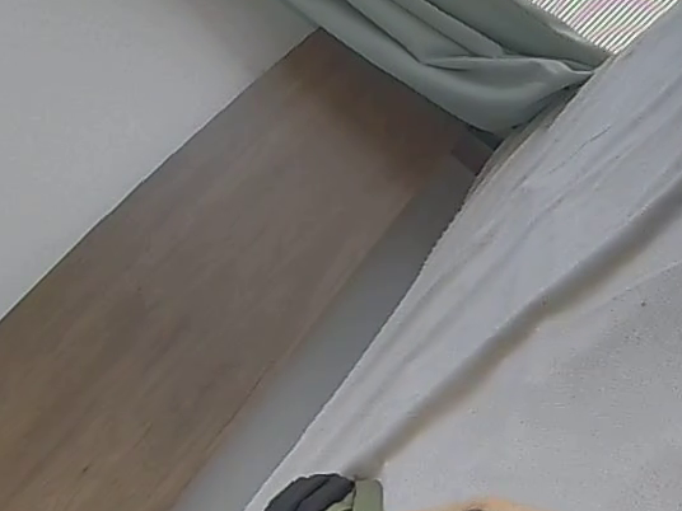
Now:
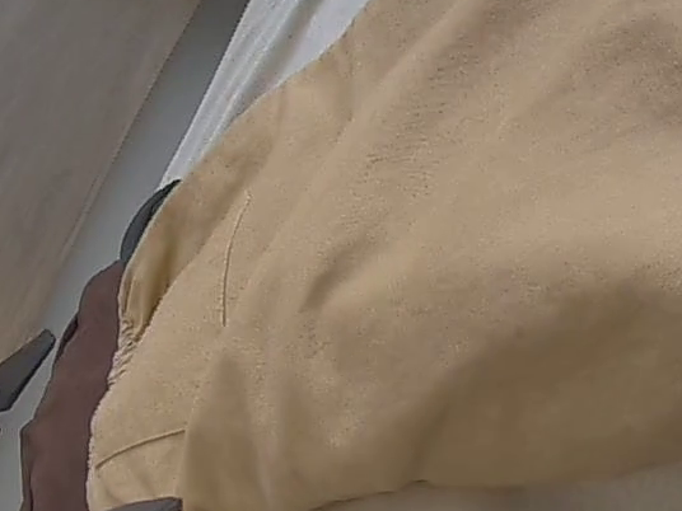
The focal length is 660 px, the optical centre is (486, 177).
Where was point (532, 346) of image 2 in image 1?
out of view
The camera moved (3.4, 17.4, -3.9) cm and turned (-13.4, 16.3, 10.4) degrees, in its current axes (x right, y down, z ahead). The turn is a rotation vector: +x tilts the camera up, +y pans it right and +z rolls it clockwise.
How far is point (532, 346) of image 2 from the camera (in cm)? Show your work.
In image 1: out of view, so can't triangulate
Depth by eye: about 10.2 cm
